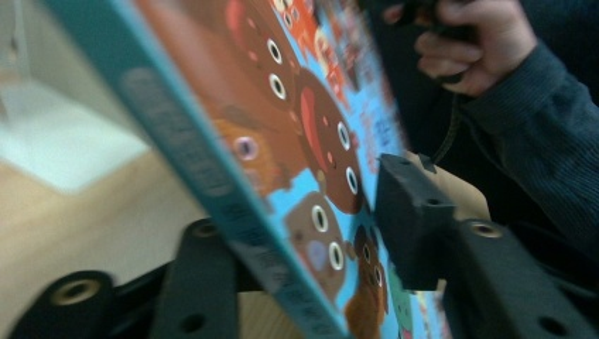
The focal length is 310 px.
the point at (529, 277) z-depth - 5.8 centimeters
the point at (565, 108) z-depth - 26.4 centimeters
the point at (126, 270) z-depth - 18.6 centimeters
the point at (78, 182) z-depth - 22.0 centimeters
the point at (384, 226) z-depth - 9.9 centimeters
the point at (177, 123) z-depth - 6.3 centimeters
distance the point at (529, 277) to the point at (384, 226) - 4.4 centimeters
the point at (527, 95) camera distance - 26.5 centimeters
